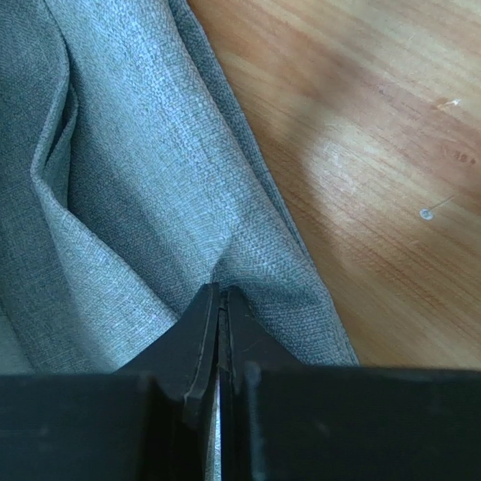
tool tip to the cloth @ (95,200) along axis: 3.6 centimetres
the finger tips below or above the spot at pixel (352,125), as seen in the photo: below
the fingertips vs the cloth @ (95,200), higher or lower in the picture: lower
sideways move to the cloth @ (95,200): left by 4.6 centimetres
